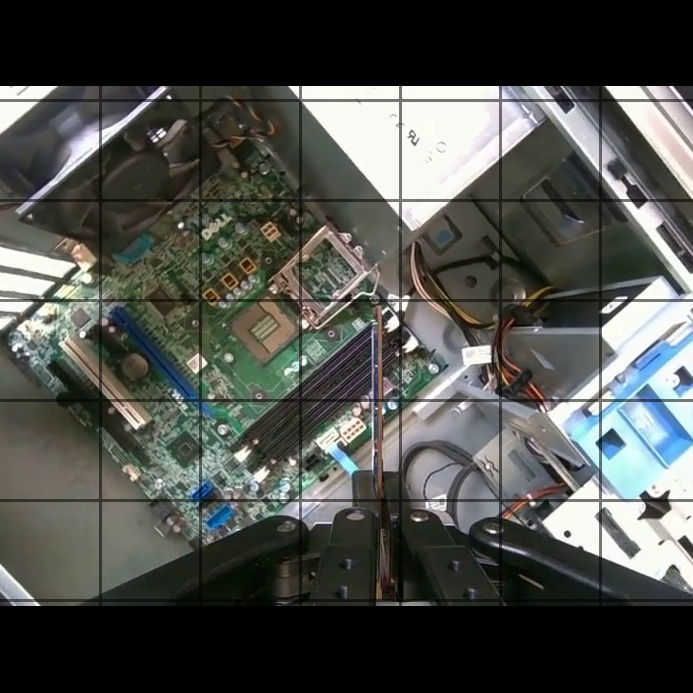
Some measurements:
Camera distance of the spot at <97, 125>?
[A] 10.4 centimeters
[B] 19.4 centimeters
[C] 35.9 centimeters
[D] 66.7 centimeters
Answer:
[B] 19.4 centimeters
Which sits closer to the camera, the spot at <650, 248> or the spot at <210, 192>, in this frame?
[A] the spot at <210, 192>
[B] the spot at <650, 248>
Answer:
[B] the spot at <650, 248>
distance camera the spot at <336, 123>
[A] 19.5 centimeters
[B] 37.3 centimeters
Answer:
[A] 19.5 centimeters
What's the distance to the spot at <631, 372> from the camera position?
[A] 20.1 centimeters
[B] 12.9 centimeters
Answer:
[A] 20.1 centimeters
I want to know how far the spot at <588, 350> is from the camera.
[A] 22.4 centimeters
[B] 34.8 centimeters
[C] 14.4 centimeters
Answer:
[A] 22.4 centimeters
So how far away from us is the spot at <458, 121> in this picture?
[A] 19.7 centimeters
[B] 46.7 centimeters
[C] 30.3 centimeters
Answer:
[A] 19.7 centimeters
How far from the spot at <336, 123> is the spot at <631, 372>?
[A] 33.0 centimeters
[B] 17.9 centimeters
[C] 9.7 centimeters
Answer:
[B] 17.9 centimeters
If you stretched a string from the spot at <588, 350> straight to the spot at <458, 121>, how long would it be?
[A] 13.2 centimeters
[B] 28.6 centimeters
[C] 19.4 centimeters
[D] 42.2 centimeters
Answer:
[A] 13.2 centimeters
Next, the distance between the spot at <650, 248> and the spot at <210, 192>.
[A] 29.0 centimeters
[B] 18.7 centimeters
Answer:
[A] 29.0 centimeters
